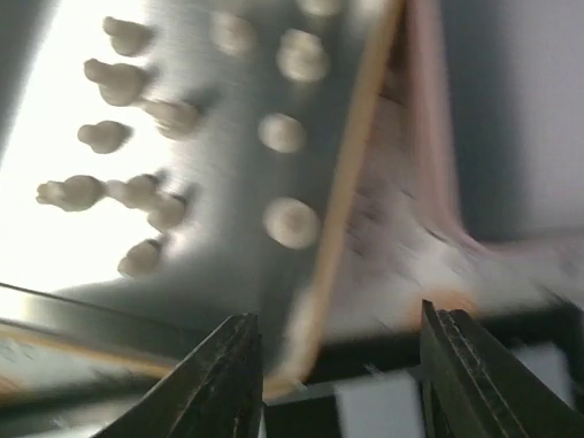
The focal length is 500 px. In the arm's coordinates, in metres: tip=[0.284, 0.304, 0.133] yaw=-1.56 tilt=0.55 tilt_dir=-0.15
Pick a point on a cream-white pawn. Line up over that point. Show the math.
Cream-white pawn: pixel (74, 193)
Where the gripper would land: (334, 285)
Offset right in the picture ≈ -0.106 m
Offset up in the picture ≈ 0.033 m
Picture right, in the arm's axes = (cos(yaw), sin(yaw)) = (cos(-1.56), sin(-1.56)) = (0.011, -1.000)
Picture up, in the arm's axes = (-sin(yaw), cos(yaw)) = (1.000, 0.011)
Move = offset right · picture right + offset up · picture up = -0.106 · (0.011, -1.000) + 0.033 · (1.000, 0.011) = (0.032, 0.106) m
New position = tip + move = (0.284, 0.304) + (0.032, 0.106) = (0.316, 0.410) m
Length of the move = √(0.032² + 0.106²) = 0.111 m
Lined up before moving (within 0.02 m)? 0.111 ≥ 0.02, so no
